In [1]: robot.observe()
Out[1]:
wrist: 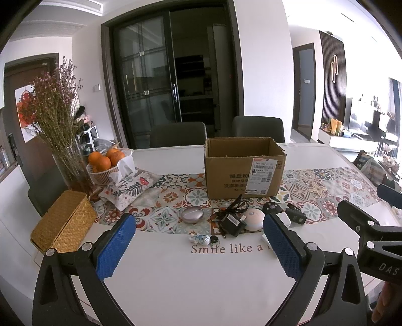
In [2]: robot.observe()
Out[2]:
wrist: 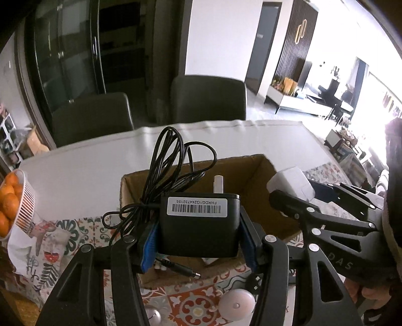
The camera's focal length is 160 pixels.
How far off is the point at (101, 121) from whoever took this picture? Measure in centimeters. Roughly 46.5 cm
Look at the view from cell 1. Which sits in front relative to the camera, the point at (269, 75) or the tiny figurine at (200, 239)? The tiny figurine at (200, 239)
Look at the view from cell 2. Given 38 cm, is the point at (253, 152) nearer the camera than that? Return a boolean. False
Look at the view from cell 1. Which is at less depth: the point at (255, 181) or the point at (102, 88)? The point at (255, 181)
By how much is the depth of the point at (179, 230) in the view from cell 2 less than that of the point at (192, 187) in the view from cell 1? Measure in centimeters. 47.0 cm
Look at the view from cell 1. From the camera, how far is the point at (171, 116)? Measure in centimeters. Roughly 173.9 cm
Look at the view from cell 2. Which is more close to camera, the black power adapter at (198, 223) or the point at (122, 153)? The black power adapter at (198, 223)
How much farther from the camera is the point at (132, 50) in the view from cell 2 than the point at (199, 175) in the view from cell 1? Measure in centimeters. 133.8 cm
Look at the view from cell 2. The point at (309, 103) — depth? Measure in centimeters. Roughly 220.7 cm
